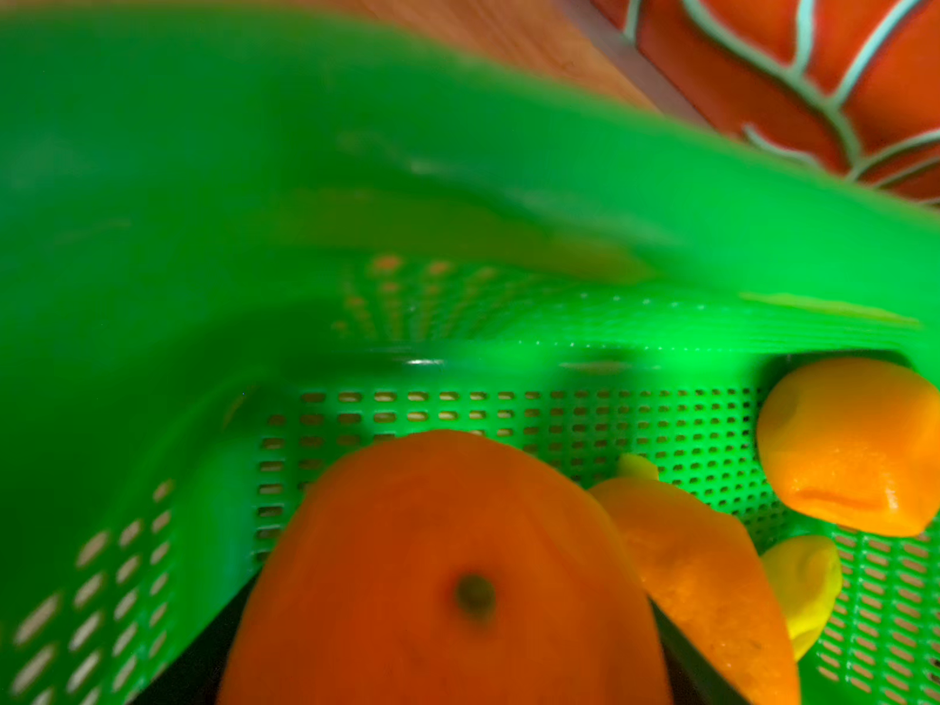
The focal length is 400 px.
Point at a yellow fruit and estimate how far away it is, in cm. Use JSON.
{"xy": [855, 422], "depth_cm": 16.0}
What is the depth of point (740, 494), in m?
0.202
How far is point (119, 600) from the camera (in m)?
0.084
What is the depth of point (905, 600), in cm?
19.8
